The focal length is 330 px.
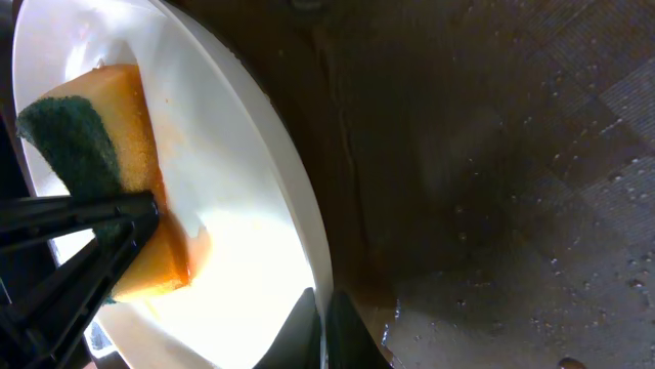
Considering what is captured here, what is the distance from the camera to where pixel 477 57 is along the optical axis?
0.063 meters

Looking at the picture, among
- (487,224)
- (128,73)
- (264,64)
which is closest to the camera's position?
(487,224)

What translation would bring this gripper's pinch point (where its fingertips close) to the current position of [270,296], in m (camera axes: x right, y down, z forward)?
(-0.019, 0.005, 0.021)

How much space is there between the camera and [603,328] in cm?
6.4

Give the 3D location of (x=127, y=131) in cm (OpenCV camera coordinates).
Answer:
(-7.3, -1.9, 12.2)

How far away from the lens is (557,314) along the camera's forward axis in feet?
0.226

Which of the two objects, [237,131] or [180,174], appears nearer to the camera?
[237,131]

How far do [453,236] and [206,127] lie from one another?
0.262 ft

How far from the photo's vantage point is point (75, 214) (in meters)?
0.116

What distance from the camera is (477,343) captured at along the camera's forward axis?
0.273 feet

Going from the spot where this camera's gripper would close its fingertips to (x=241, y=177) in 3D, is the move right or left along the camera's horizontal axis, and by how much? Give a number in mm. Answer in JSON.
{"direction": "left", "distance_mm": 26}

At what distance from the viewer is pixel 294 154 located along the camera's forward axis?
9.2 centimetres

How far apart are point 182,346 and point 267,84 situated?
0.147 metres

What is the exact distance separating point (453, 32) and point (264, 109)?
5.1 cm

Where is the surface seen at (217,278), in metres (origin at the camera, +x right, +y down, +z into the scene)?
(-0.043, 0.038, 0.132)

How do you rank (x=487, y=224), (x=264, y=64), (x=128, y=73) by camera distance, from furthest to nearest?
(x=128, y=73)
(x=264, y=64)
(x=487, y=224)

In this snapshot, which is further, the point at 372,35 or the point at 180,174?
the point at 180,174

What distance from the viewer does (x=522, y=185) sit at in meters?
0.065

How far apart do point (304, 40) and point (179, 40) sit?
42 mm

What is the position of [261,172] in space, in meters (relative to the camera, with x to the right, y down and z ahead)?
(-0.019, -0.003, 0.099)

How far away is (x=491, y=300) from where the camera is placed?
0.255 ft

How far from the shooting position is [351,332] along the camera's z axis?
0.067 m

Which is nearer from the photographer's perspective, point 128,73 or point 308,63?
point 308,63

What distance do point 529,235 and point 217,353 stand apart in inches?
5.63

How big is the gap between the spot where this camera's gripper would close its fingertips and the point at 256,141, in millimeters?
51

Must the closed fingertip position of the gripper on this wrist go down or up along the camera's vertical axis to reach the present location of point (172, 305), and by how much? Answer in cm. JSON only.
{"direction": "down", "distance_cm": 2.6}

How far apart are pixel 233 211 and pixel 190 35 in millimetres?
55
